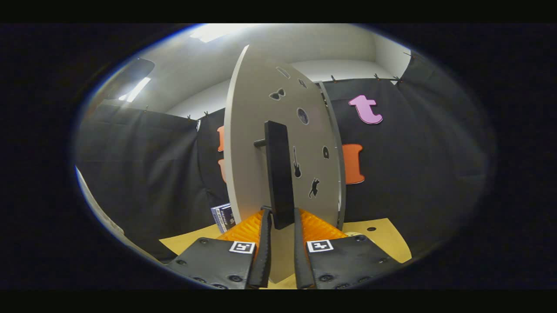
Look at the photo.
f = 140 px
From where this photo was taken, how far away is pixel (216,152)? A rough figure will do.
44 in
what is distance of pixel (160,137) to the camera
A rough figure will do.
34 in
What's the range from the camera to pixel (172,120)? A rough figure will do.
37 in
Is pixel (395,151) nearer the camera than pixel (328,228) is? Return a boolean.
false
